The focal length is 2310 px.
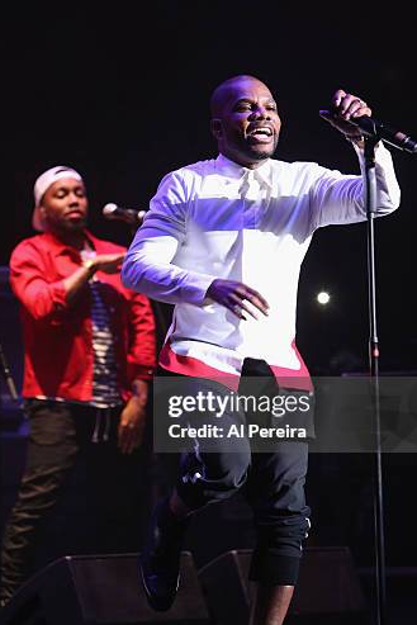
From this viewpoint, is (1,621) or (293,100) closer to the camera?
(1,621)

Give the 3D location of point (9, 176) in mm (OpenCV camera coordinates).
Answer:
(-1259, -858, 14573)

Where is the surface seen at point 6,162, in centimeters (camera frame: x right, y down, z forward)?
(-127, -94, 1455)

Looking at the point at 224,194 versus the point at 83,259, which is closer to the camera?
the point at 224,194

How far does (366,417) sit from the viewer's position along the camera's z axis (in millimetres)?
11643

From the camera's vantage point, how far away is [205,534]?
483 inches

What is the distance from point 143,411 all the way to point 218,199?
3.23 metres

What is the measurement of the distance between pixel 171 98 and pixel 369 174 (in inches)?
297

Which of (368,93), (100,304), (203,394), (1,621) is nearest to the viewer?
(203,394)

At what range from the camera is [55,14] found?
14305 mm

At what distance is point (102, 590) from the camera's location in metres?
8.64

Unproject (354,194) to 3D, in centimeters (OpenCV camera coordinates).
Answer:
(48, -39, 756)

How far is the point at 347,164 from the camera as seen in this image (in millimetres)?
13562

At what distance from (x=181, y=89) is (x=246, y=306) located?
26.1ft

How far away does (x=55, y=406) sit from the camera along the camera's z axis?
33.7ft

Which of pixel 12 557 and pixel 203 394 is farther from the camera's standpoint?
pixel 12 557

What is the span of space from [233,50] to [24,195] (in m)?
1.61

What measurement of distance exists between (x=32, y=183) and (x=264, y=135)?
703 cm

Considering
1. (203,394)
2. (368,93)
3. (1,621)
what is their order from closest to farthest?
(203,394)
(1,621)
(368,93)

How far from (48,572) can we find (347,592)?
1.38 metres

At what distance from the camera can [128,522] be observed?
10.7m

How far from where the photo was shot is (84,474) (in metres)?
11.1

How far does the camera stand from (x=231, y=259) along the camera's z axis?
747cm
